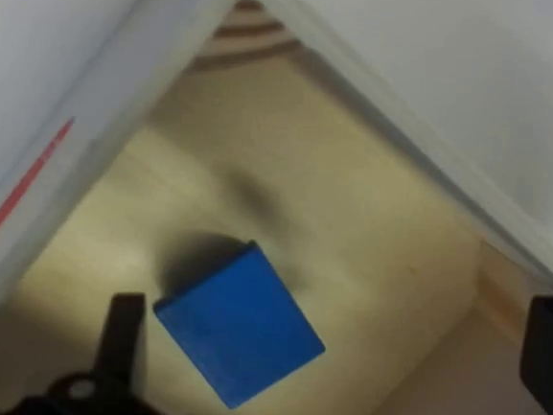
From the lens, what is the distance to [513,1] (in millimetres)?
185

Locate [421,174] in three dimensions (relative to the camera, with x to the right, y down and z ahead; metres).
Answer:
(0.037, -0.008, 0.191)

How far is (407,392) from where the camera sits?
0.210m

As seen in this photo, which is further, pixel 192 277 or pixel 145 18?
pixel 192 277

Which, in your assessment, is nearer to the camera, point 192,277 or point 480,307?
point 192,277

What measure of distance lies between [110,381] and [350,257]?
9.4 cm

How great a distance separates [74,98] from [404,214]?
93mm

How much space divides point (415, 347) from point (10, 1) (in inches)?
5.69

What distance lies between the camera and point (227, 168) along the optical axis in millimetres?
177

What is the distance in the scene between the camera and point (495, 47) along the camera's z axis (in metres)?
0.188

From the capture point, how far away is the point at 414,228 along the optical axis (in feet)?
0.647

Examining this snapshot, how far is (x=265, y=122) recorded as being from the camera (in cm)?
17.6

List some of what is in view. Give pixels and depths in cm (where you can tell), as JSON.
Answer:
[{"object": "blue block", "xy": [242, 327], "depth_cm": 17.6}, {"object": "small open-topped wooden box", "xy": [104, 104]}]

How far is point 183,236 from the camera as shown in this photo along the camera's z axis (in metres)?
0.180

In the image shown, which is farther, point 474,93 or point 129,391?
point 474,93

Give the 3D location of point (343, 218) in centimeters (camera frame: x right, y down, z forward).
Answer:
(1.7, 0.3, 19.0)

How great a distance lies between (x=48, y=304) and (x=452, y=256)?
0.112 metres

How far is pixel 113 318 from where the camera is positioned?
139 mm
